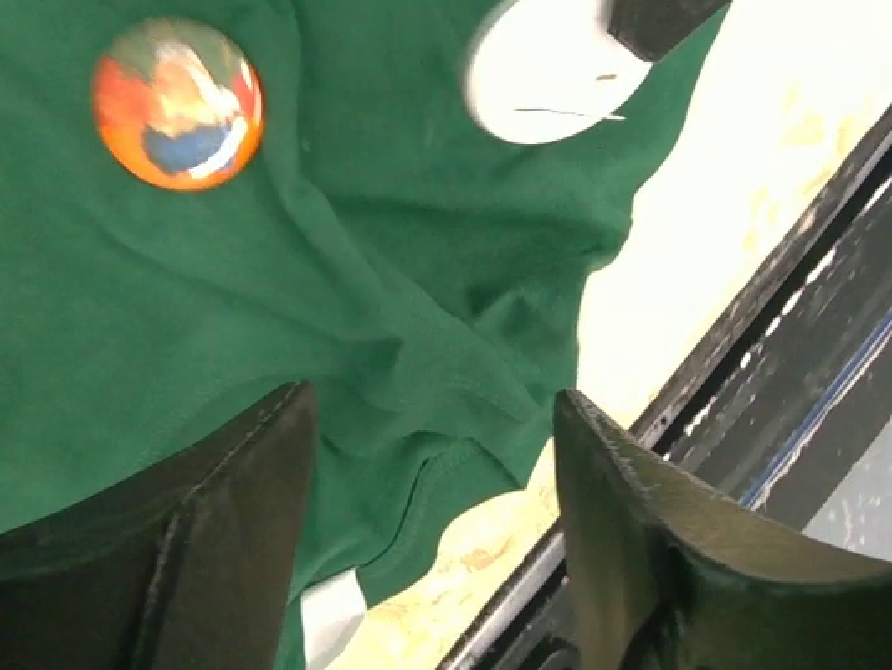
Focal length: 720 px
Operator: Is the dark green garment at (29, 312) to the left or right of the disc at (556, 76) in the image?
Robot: Left
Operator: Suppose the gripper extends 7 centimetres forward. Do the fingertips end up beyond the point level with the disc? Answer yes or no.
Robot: Yes
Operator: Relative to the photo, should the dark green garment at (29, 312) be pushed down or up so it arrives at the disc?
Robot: Up
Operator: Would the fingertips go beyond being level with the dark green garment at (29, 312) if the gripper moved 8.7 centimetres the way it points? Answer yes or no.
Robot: Yes
